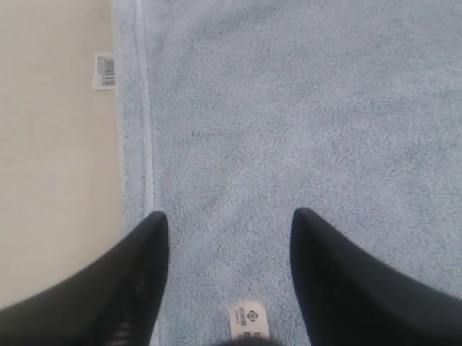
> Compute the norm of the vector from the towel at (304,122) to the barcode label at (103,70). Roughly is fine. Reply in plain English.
Approximately 16 cm.
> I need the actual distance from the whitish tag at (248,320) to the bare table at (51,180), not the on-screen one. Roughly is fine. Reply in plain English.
roughly 17 cm
